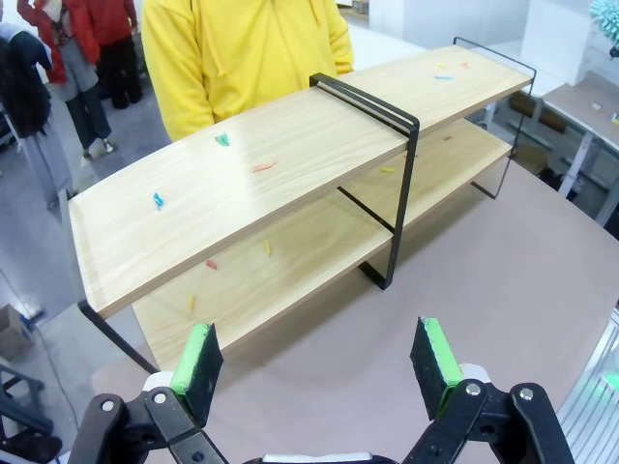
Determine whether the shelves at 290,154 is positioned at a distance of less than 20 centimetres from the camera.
No.
